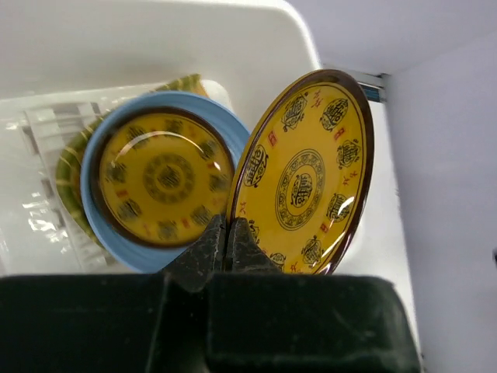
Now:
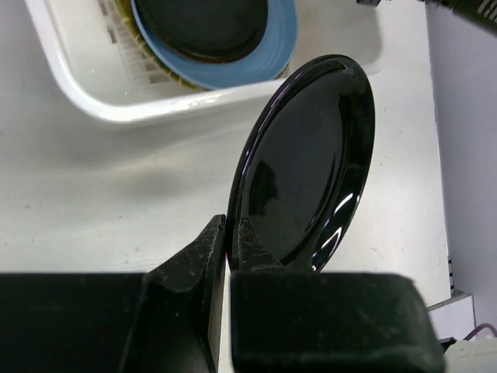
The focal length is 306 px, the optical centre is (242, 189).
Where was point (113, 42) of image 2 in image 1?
[61, 226]
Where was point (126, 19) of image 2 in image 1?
[75, 215]
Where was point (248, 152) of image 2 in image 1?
moved
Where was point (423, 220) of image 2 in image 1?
hidden
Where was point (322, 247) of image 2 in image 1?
moved
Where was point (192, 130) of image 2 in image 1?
hidden
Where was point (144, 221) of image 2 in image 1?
out of view
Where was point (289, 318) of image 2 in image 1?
on the gripper
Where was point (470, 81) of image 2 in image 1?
[429, 180]
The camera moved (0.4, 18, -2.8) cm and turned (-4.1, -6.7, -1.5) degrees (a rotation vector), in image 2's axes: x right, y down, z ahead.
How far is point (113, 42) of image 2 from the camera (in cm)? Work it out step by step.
In image 1: (61, 226)
Lens distortion: small
With the camera's turn undone = (61, 226) rotated by (4.1, 6.7, 1.5) degrees = (107, 198)
Parallax in y = 198 - 42 = 156 px
Pixels from centre = 198 - 189 = 9 px
Depth = (focal length × move down - pixels from centre × move ahead) / parallax = (306 × 18 - 9 × (-2.8)) / 156 = (5508 - (-25.2)) / 156 = 5533.2 / 156 = 35.5 cm
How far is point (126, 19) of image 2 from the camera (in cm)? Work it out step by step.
In image 1: (75, 215)
Lens distortion: small
With the camera's turn undone = (75, 215) rotated by (4.1, 6.7, 1.5) degrees = (119, 189)
Parallax in y = 189 - 19 = 170 px
Pixels from centre = 189 - 189 = 0 px
Depth = (focal length × move down - pixels from centre × move ahead) / parallax = (306 × 18 - 0 × (-2.8)) / 170 = (5508 - 0) / 170 = 5508 / 170 = 32.4 cm
